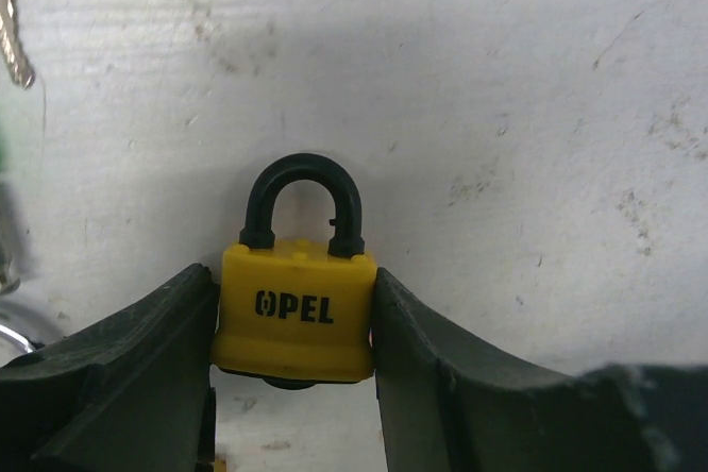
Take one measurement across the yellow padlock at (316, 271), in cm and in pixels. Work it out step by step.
True size ≈ 4.2 cm
Opposite edges: (222, 267), (375, 274)
Apparent size = √((375 - 222)² + (274 - 267)²) = 153 px
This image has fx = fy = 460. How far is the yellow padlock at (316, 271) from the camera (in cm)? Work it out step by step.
Depth = focal length · true size / apparent size = 460 · 4.2 / 153 = 12.6 cm
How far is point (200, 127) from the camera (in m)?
0.137
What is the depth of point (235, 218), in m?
0.147
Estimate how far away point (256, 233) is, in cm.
13.2
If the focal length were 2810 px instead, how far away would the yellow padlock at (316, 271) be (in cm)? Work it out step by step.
Depth = focal length · true size / apparent size = 2810 · 4.2 / 153 = 77.1 cm
